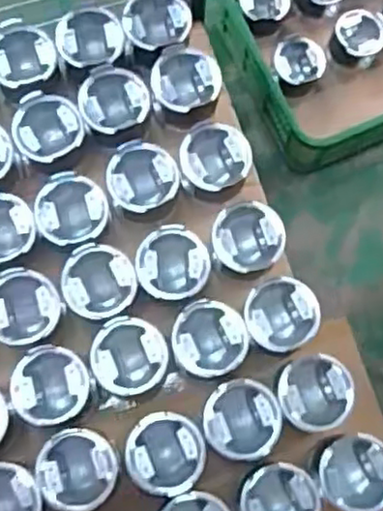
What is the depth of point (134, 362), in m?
0.85
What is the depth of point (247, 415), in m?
0.84
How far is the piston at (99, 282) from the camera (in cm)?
90.9
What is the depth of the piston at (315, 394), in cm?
89.4
